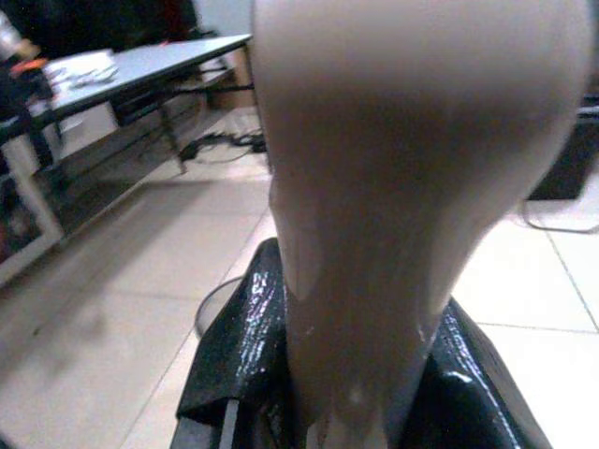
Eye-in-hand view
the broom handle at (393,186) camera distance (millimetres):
49
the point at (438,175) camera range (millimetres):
49
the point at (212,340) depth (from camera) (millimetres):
61
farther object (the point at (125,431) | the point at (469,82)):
point at (125,431)
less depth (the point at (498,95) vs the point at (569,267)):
point at (498,95)
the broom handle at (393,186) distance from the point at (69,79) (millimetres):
1219
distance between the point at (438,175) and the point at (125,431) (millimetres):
966
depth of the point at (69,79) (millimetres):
1013
